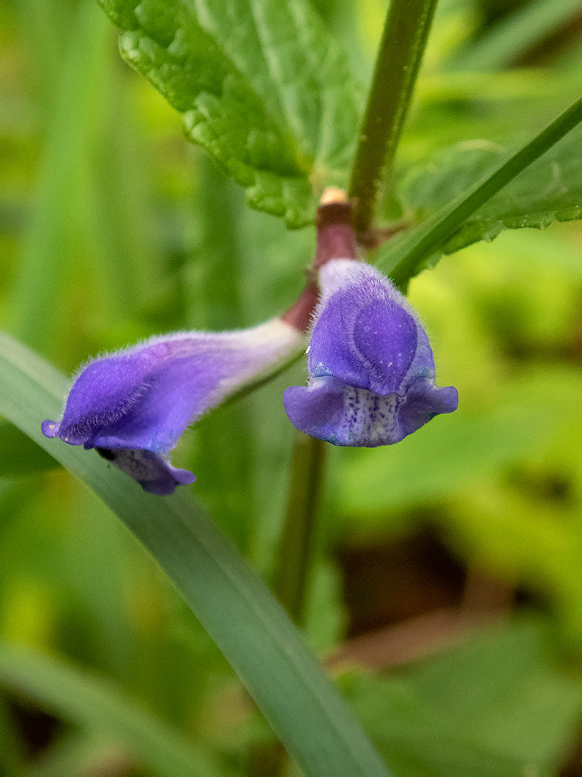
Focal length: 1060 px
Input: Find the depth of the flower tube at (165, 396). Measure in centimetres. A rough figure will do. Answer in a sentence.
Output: In this image, the depth of the flower tube at (165, 396) is roughly 6 cm.
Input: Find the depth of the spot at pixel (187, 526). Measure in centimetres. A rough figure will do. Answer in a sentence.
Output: In this image, the depth of the spot at pixel (187, 526) is roughly 6 cm.
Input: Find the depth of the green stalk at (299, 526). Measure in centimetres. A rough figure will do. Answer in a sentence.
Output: In this image, the depth of the green stalk at (299, 526) is roughly 8 cm.
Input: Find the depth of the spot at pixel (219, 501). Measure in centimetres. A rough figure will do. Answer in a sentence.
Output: In this image, the depth of the spot at pixel (219, 501) is roughly 9 cm.
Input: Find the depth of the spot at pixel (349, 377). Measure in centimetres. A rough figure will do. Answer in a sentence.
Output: In this image, the depth of the spot at pixel (349, 377) is roughly 6 cm.
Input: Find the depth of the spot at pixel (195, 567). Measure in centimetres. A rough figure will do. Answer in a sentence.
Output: In this image, the depth of the spot at pixel (195, 567) is roughly 6 cm.
